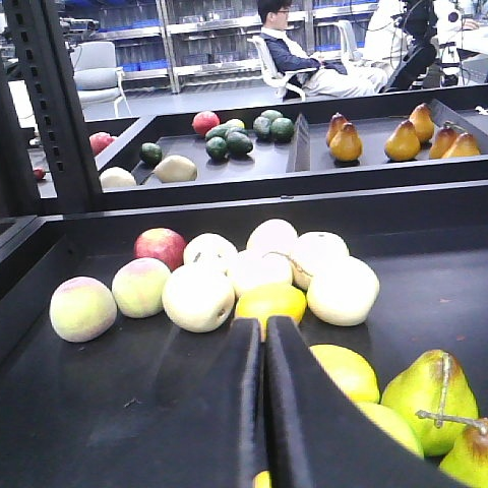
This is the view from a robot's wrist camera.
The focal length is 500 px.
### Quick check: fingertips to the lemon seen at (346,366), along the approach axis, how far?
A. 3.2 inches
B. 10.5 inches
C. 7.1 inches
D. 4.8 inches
B. 10.5 inches

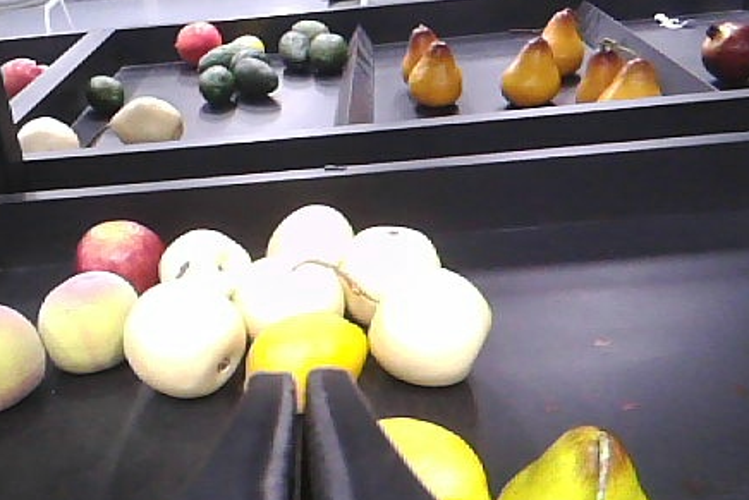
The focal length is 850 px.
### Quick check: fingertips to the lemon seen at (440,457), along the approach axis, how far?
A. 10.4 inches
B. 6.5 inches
A. 10.4 inches

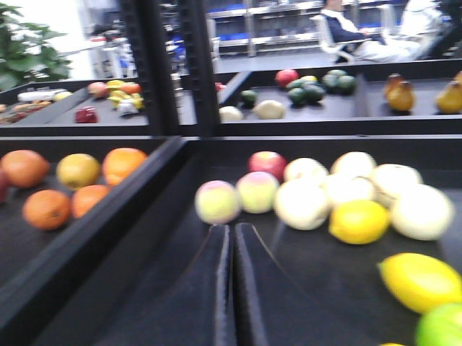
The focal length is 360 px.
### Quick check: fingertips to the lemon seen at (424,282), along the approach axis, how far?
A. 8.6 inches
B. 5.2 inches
A. 8.6 inches

